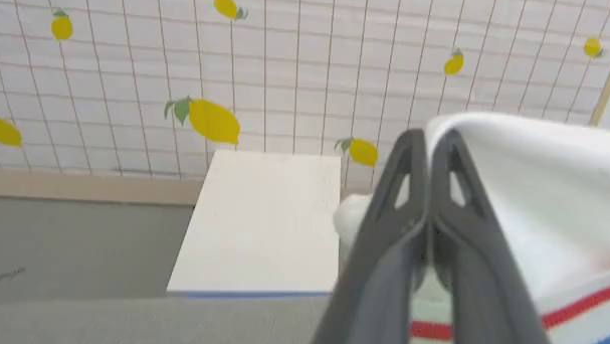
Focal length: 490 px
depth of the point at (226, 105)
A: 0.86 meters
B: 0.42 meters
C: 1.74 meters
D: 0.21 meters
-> A
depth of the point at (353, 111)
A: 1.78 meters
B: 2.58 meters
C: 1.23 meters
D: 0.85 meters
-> D
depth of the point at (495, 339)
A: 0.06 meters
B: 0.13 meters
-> A
